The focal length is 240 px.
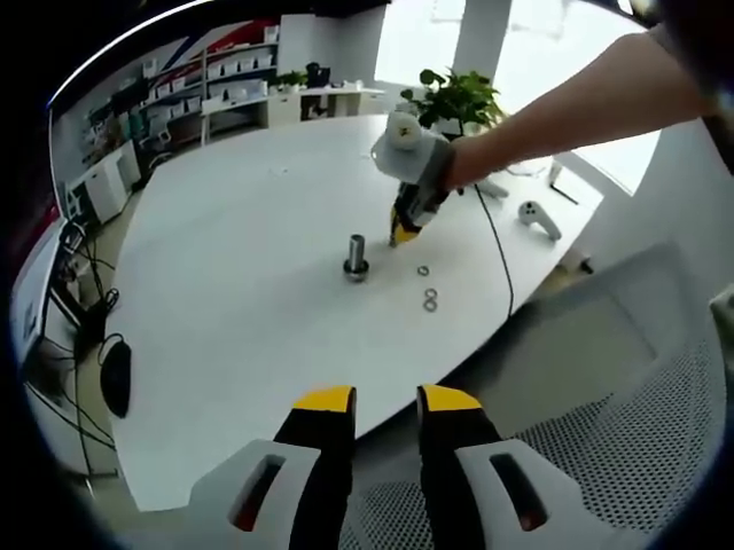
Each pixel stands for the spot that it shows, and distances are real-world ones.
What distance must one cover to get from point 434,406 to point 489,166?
247 mm

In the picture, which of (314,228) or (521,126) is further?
(314,228)

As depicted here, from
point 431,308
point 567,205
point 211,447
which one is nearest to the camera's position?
point 211,447

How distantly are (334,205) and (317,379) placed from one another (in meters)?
0.337

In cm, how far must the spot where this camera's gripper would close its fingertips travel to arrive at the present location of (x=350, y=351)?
15.5

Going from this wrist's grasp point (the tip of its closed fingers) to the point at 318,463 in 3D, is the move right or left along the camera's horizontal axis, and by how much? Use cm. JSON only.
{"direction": "left", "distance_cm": 1.7}

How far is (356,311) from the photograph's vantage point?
1.012 feet

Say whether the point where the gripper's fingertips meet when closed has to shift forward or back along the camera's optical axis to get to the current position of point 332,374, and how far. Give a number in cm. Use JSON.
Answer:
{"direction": "forward", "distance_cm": 12.5}

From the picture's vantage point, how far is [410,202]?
0.343 meters

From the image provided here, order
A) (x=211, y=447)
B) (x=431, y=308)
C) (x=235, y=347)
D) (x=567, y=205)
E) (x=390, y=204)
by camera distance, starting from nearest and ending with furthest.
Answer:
(x=211, y=447), (x=235, y=347), (x=431, y=308), (x=390, y=204), (x=567, y=205)

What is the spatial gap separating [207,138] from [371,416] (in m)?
5.312

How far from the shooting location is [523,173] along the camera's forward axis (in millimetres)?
832

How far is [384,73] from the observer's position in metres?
2.958

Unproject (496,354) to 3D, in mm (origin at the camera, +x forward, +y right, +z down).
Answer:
(287, 149, 100)

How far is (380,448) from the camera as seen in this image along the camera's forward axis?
204mm

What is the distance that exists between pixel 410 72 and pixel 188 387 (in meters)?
4.137

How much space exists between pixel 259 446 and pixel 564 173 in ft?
5.876

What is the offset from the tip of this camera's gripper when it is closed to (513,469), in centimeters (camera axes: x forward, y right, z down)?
(-7.8, 4.0, 0.4)

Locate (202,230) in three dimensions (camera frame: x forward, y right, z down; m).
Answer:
(0.376, -0.358, -0.096)

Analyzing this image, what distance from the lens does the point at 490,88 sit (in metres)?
0.668

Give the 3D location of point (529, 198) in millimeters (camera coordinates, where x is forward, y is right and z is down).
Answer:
(653, 471, -261)

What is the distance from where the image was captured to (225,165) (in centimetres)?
58.2

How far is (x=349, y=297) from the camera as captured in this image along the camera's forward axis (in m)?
0.321

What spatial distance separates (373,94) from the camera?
2607 mm

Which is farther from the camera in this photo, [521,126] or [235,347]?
[235,347]

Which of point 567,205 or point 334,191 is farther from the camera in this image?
point 567,205

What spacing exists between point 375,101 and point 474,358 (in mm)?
3535
